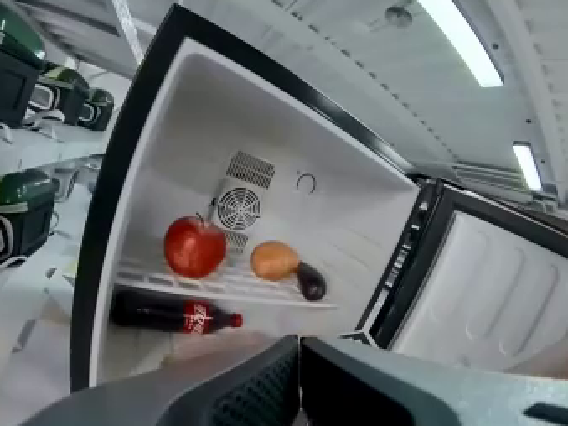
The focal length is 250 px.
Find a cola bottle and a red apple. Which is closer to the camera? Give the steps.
Cola bottle: pixel (161, 314), depth ≈ 38.9 cm
Red apple: pixel (195, 247), depth ≈ 29.3 cm
Depths: 29.3 < 38.9
Answer: red apple
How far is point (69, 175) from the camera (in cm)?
110.1
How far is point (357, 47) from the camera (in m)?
2.489
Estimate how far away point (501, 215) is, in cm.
30.9
